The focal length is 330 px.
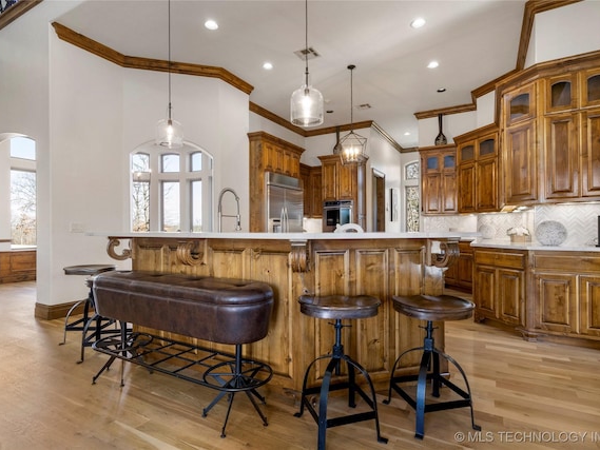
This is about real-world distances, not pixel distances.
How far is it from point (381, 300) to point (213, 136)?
3.85 metres

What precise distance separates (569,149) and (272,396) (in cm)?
363

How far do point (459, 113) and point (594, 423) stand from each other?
5.83 metres

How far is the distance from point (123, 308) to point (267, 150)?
3.87m

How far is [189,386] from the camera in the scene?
7.67 ft

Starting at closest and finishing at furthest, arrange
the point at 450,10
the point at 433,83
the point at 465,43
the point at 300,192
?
the point at 450,10 → the point at 465,43 → the point at 433,83 → the point at 300,192

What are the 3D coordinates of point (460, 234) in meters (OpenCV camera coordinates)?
(1.04, 0.06, 2.08)

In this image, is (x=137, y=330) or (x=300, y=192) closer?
(x=137, y=330)

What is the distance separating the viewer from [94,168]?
4461 mm

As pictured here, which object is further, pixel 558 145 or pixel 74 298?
pixel 74 298

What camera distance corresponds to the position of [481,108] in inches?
222

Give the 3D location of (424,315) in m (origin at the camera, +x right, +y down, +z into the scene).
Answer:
(0.67, 0.49, 1.74)

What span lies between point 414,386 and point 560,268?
1.99 meters

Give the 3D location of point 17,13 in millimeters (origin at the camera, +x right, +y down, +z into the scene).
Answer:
(-3698, -2778, 4386)

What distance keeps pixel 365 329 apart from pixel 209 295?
1049mm

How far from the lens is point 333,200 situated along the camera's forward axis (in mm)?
7027

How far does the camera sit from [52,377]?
2494 mm

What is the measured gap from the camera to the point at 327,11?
3611 millimetres

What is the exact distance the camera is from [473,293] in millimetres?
3991

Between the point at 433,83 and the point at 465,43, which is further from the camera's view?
the point at 433,83

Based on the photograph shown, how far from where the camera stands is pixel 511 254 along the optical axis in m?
3.36

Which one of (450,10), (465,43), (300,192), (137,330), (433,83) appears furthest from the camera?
(300,192)

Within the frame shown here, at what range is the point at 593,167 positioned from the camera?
311 cm
